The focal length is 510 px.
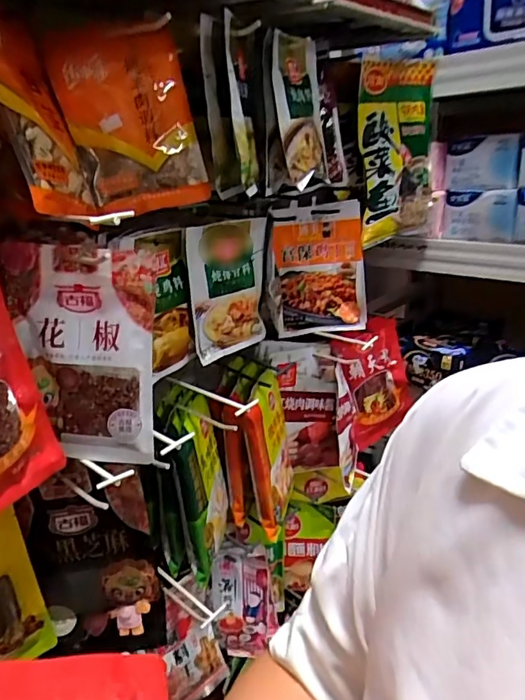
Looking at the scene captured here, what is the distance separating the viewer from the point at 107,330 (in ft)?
1.575

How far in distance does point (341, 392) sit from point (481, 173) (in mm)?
459

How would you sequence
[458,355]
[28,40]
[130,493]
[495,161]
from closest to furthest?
[28,40], [130,493], [495,161], [458,355]

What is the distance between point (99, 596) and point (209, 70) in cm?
58.7

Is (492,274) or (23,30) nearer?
(23,30)

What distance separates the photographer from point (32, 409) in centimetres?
47.2

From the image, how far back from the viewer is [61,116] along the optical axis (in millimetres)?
500

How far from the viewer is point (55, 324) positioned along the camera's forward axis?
1.594ft

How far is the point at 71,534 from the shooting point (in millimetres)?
559

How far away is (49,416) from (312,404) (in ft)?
1.605

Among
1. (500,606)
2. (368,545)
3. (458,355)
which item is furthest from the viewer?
(458,355)

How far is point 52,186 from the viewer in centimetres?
42.2

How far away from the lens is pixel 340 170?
0.776 metres

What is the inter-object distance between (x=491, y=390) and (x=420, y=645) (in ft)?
0.382

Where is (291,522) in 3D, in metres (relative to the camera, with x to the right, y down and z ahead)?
(0.051, 0.304, 0.903)

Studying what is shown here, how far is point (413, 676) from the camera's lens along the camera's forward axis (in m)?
0.223

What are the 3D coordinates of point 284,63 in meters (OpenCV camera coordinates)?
(0.026, -0.333, 0.592)

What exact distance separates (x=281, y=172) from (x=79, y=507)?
451 millimetres

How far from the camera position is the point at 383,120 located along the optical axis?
0.799 m

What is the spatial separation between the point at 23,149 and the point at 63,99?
0.145m

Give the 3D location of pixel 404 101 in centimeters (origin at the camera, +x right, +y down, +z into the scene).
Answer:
(23.3, -40.6, 83.6)

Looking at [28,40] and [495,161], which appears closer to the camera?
[28,40]

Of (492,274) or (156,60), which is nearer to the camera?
(156,60)
